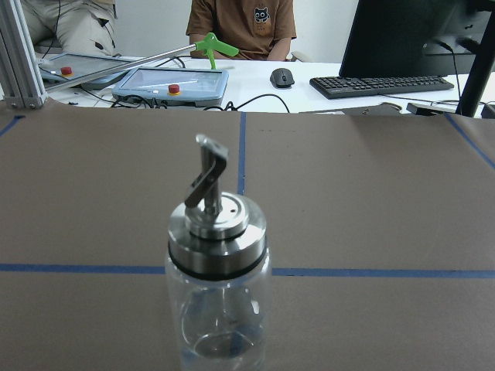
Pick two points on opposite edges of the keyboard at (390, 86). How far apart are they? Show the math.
True span ≈ 45.6 cm
Edge pixels: (314, 87), (452, 86)
Span in pixels = √((452 - 314)² + (87 - 86)²) = 138 px
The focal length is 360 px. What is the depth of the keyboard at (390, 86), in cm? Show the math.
Depth = focal length × true span / span in pixels = 360 × 45.6 / 138 = 119.0 cm
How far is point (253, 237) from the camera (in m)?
0.18
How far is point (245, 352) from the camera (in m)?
0.22
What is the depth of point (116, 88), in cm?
95.9
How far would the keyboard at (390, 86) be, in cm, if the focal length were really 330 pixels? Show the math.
Depth = focal length × true span / span in pixels = 330 × 45.6 / 138 = 109.0 cm
